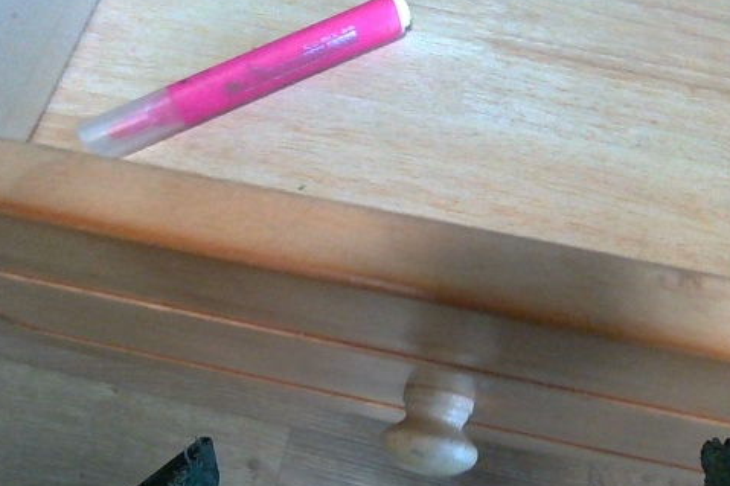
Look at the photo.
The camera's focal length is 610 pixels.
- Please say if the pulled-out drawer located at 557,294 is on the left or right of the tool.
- right
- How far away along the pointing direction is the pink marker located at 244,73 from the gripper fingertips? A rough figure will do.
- 16 cm
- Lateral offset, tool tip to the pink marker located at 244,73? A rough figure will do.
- left by 7 cm
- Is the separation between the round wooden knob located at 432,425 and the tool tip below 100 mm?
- yes
